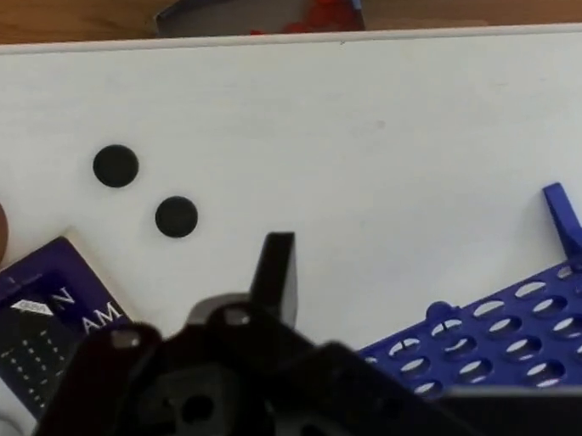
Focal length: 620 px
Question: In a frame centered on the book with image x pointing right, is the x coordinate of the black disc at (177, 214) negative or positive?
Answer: positive

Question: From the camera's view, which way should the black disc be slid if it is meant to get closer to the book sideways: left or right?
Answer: left

